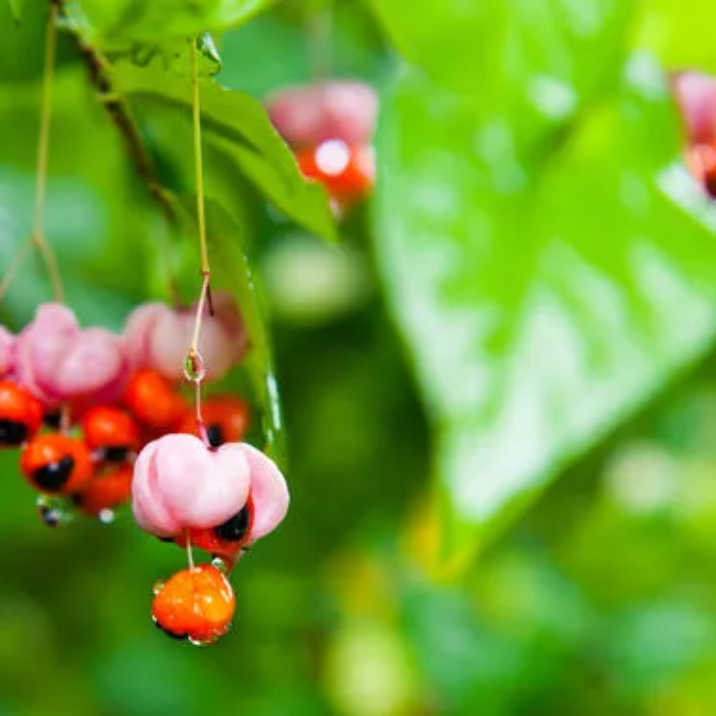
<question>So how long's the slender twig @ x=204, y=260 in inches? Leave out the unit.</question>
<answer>1.3</answer>
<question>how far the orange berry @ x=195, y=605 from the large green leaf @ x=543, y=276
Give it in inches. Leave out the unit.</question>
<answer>1.8</answer>
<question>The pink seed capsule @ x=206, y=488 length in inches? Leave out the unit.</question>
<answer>0.5</answer>
